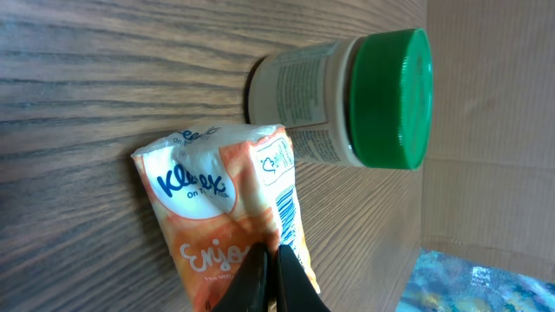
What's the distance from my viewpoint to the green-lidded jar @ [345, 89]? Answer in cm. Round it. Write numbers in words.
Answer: Twelve centimetres
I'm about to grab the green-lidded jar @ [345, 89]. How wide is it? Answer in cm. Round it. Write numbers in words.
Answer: Six centimetres
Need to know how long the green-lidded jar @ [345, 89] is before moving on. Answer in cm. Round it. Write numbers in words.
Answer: Ten centimetres
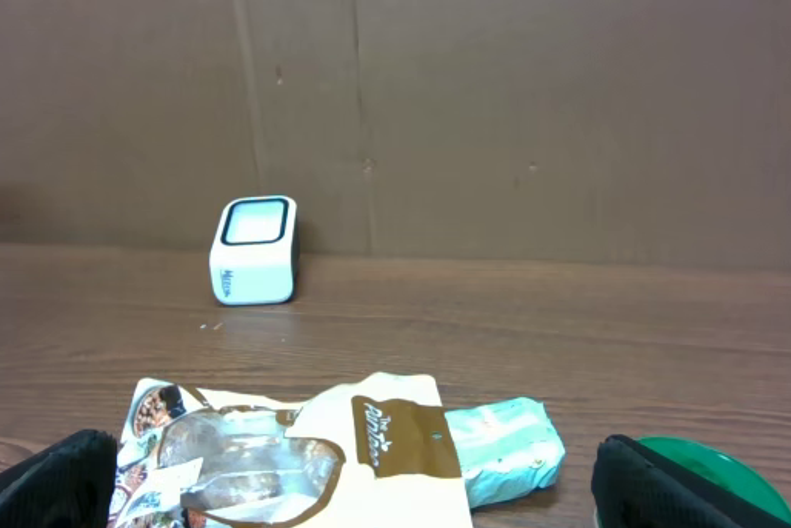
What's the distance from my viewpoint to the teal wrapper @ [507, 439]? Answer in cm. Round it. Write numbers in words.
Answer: Thirty-one centimetres
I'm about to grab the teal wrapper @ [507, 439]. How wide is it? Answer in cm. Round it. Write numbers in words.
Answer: Six centimetres
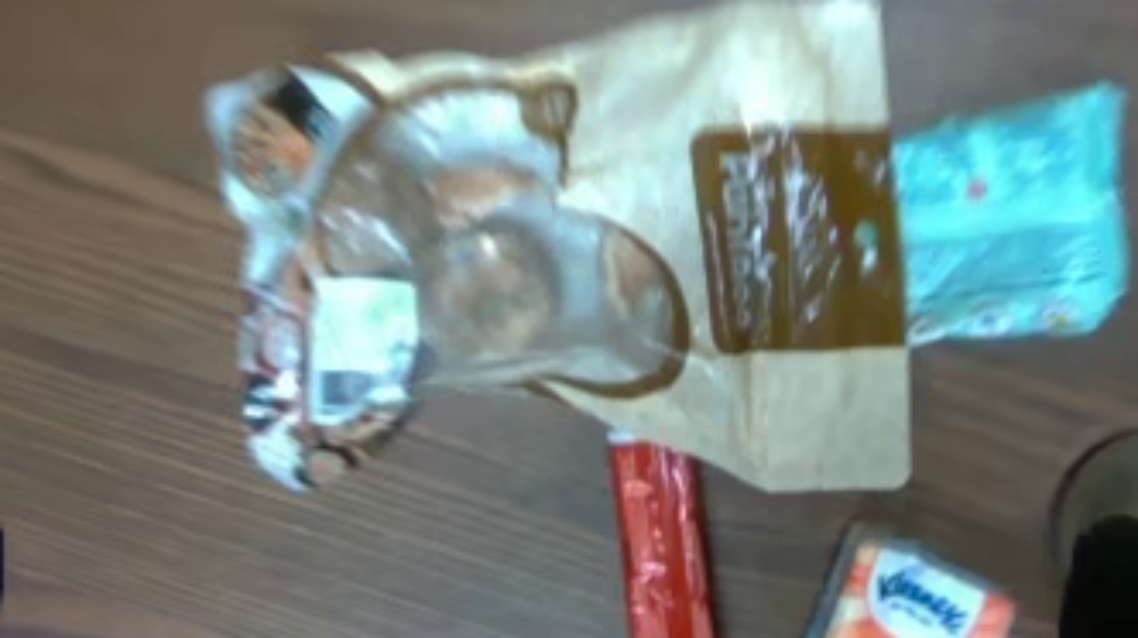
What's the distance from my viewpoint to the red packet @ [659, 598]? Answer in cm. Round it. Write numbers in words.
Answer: Thirty-seven centimetres
